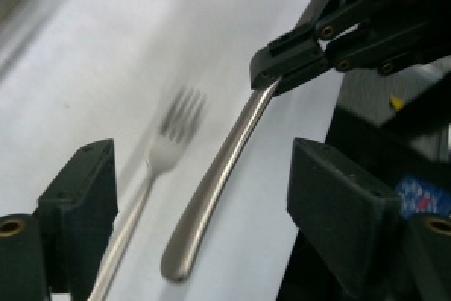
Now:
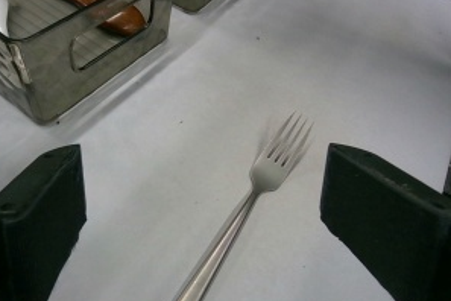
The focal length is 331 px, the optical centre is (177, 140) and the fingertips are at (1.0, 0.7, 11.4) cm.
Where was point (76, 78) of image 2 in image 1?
out of view
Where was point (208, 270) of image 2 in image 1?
[109, 267]
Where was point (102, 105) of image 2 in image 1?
out of view
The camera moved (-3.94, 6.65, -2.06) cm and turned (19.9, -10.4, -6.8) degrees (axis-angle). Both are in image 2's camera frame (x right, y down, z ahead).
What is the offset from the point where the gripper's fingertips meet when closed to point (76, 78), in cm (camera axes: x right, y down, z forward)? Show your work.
Same point in image 1: out of view, so can't triangulate
Depth by eye ≈ 23.3 cm
Right of the camera = (x − centre x) × depth / focal length = (76 − 177) × 23.3 / 331 = -7.1 cm
Down from the camera = (y − centre y) × depth / focal length = (78 − 140) × 23.3 / 331 = -4.4 cm
Offset = (right, down, depth) − fingertips = (-7.1, -4.4, 23.3) − (1.0, 0.7, 11.4) = (-8.1, -5.1, 11.9) cm
Between the fingers? no
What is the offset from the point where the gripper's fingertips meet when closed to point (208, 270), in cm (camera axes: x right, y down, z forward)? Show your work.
Same point in image 1: (109, 267)
Lens distortion: small
Without the rotation = (109, 267) rotated by (-19.9, 10.4, 6.8) degrees = (137, 412)
Shift in y = 412 − 270 = 142 px
Pixels from centre = 412 − 140 = 272 px
Depth = (focal length × move down − pixels from centre × move ahead) / shift = (331 × 6.65 − 272 × (-2.06)) / 142 = (2201.15 − (-560.32)) / 142 = 2761.47 / 142 = 19.4 cm
Right of the camera = (x − centre x) × depth / focal length = (208 − 177) × 19.4 / 331 = 1.8 cm
Down from the camera = (y − centre y) × depth / focal length = (270 − 140) × 19.4 / 331 = 7.6 cm
Offset = (right, down, depth) − fingertips = (1.8, 7.6, 19.4) − (1.0, 0.7, 11.4) = (0.8, 6.9, 8.0) cm
Between the fingers? no
